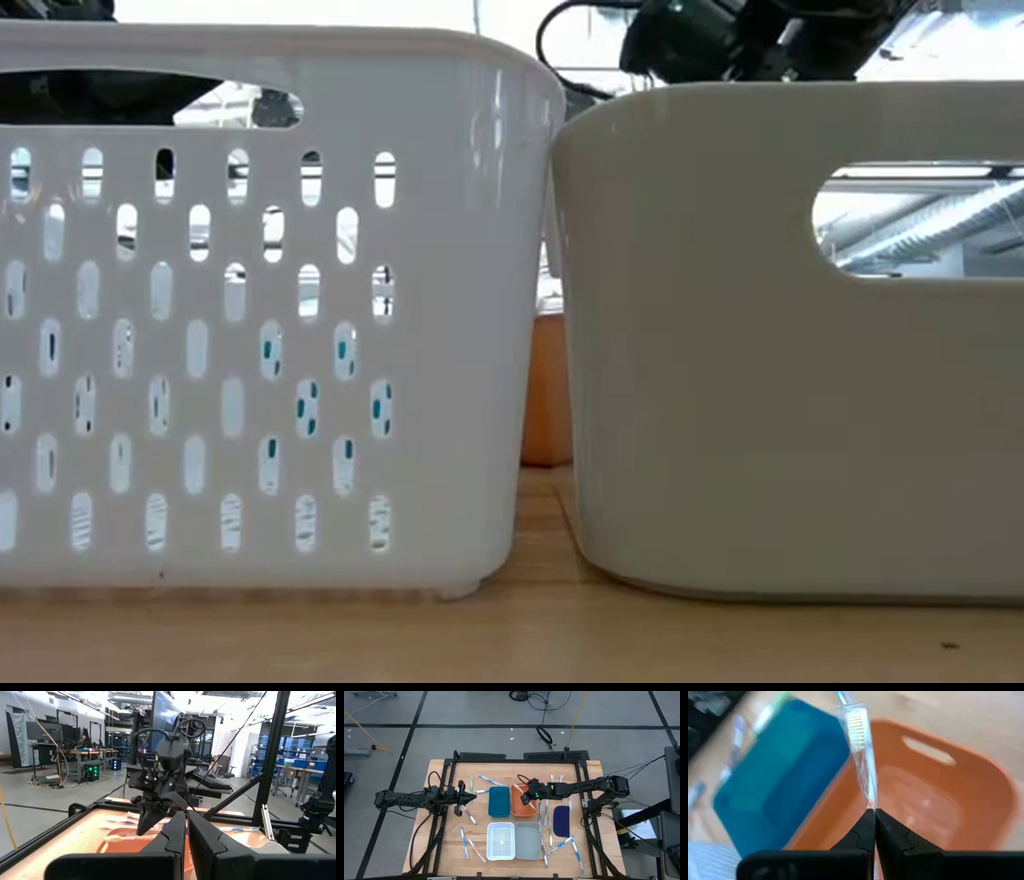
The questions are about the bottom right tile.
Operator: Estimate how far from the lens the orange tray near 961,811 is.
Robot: Roughly 0.168 metres from the viewpoint.
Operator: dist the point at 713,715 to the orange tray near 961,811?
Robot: It's about 0.535 metres.
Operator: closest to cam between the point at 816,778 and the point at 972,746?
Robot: the point at 972,746
